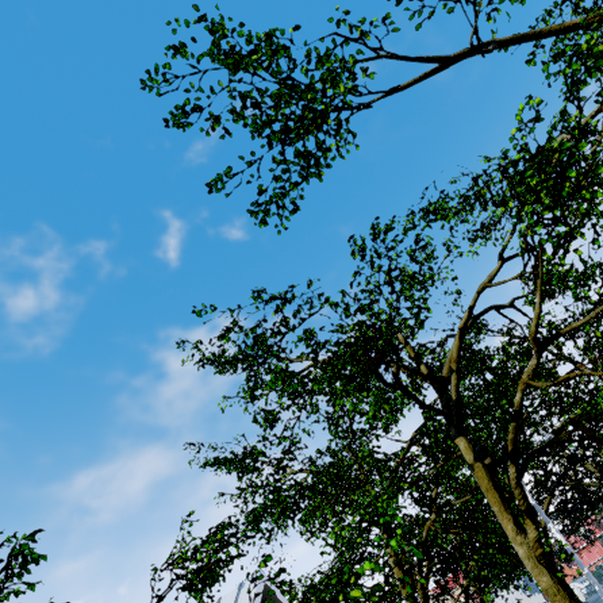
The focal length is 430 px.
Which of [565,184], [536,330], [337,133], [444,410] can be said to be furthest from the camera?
[444,410]

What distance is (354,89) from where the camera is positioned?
332 inches

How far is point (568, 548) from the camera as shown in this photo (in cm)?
1575

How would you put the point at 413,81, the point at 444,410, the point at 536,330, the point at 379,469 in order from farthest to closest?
the point at 379,469
the point at 444,410
the point at 413,81
the point at 536,330

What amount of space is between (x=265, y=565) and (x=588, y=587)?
307 ft

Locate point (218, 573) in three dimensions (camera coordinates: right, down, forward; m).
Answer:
(-1.10, 3.79, 6.22)

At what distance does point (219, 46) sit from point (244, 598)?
9805 mm

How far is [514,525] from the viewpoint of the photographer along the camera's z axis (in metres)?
9.20

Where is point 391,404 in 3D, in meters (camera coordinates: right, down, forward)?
(2.07, 2.30, 9.48)

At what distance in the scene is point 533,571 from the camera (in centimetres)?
872

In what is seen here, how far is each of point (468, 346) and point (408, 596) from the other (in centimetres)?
1643

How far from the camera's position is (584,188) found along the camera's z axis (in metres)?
6.60

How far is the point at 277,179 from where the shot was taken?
8.68m

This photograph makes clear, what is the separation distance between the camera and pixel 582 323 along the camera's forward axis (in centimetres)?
714

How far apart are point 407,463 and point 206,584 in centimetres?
836

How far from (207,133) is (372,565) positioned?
8.63m

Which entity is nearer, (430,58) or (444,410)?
(430,58)

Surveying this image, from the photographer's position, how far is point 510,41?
8271 millimetres

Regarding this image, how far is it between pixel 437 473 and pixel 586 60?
1153 cm

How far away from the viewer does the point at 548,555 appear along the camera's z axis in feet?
62.5

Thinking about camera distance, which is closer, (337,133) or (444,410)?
(337,133)

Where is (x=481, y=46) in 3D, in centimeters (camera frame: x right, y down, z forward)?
(364, -508, 821)

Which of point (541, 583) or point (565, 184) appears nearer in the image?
point (565, 184)
